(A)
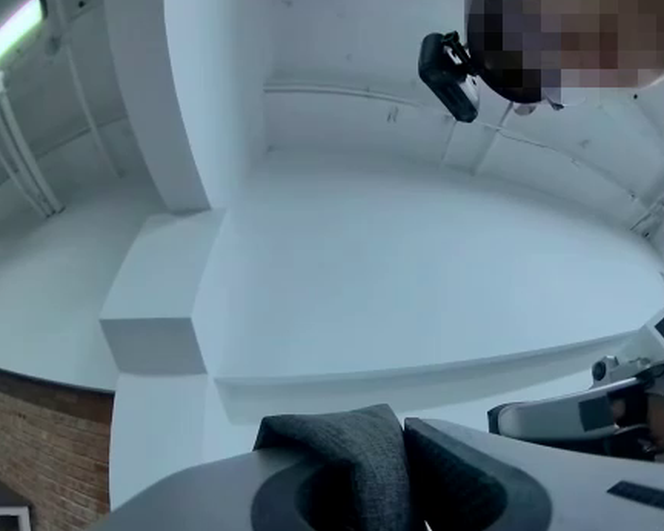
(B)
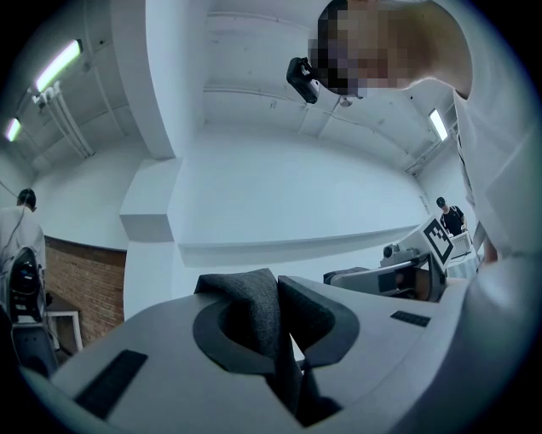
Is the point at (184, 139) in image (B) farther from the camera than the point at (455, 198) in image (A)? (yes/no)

No

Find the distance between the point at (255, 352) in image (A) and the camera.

0.8 metres

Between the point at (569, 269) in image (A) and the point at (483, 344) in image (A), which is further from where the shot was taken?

The point at (569, 269) in image (A)

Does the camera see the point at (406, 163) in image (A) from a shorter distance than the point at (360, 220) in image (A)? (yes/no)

No

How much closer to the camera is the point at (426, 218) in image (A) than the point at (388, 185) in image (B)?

0.4 metres

